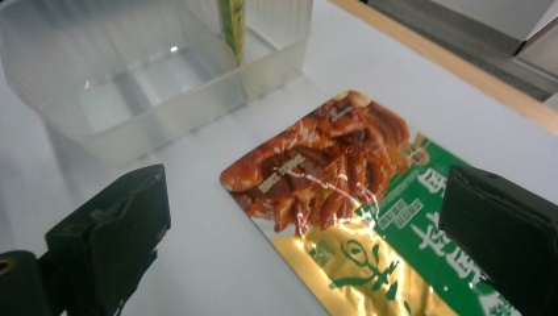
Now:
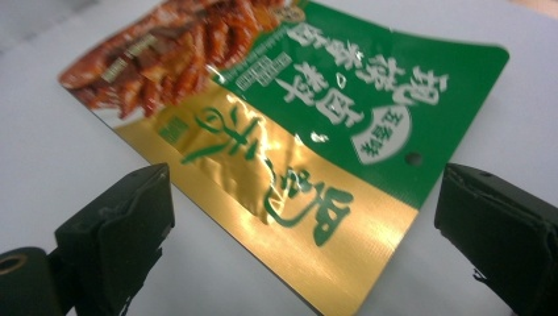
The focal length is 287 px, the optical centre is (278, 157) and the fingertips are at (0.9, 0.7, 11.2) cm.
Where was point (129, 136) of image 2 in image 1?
[283, 250]
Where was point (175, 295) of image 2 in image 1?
out of view
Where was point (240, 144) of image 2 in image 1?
[381, 282]
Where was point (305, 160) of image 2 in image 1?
[438, 310]
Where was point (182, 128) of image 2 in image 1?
[329, 253]
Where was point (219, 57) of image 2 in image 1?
[360, 191]
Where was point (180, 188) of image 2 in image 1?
[328, 311]
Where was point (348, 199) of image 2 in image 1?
out of view
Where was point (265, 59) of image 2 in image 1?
[400, 202]
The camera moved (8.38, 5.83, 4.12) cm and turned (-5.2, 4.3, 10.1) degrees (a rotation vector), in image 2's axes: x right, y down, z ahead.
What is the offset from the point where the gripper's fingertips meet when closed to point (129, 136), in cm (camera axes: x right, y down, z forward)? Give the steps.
Same point in image 1: (283, 250)
Lens distortion: small
With the camera's turn undone = (283, 250) rotated by (5.2, -4.3, -10.1) degrees = (275, 222)
Disparity in x = 275 - 129 = 146 px
Pixels from centre = 275 - 278 = -3 px
Depth = (focal length · move right - pixels from centre · move ahead) / disparity = (287 · 8.38 - (-3) · 4.12) / 146 = (2405.06 - (-12.36)) / 146 = 2417.42 / 146 = 16.6 cm
Right of the camera = (x - centre x) · depth / focal length = (129 - 278) · 16.6 / 287 = -8.6 cm
Down from the camera = (y - centre y) · depth / focal length = (136 - 157) · 16.6 / 287 = -1.2 cm
Offset = (right, down, depth) - fingertips = (-8.6, -1.2, 16.6) - (0.9, 0.7, 11.2) = (-9.5, -1.9, 5.4) cm
Between the fingers? no
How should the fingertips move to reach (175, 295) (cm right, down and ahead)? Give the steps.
Same point in image 1: out of view, so can't triangulate
Depth ≈ 12.7 cm
Right of the camera = (x - centre x) · depth / focal length = (175 - 278) · 12.7 / 287 = -4.6 cm
Down from the camera = (y - centre y) · depth / focal length = (295 - 157) · 12.7 / 287 = 6.1 cm
Offset = (right, down, depth) - fingertips = (-4.6, 6.1, 12.7) - (0.9, 0.7, 11.2) = (-5.5, 5.4, 1.5) cm
Between the fingers? no
